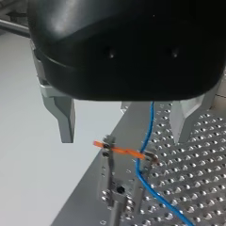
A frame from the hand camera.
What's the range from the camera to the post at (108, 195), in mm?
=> 200 mm
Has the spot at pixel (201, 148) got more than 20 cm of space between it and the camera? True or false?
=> true
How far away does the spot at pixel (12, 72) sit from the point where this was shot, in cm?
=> 179.5 cm
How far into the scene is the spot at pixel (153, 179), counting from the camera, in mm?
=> 361 mm
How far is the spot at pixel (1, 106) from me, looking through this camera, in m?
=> 1.526 m
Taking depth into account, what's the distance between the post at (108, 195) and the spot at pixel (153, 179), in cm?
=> 17.2 cm
